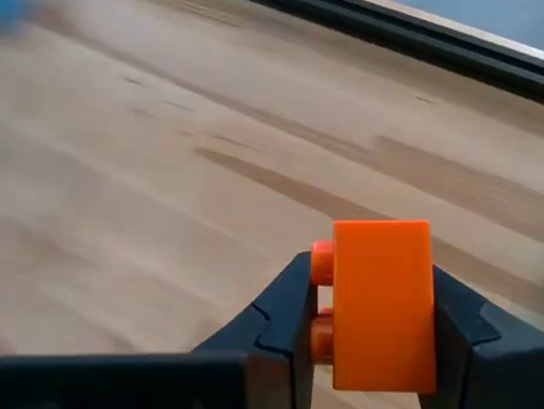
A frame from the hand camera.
Comparing the red block seen at (383,302) and the point at (244,38), the more distant object is the point at (244,38).
The distance between the lens and the point at (167,155) is 31.6 centimetres.
Looking through the camera, the point at (16,61) is about 37.4 centimetres away.
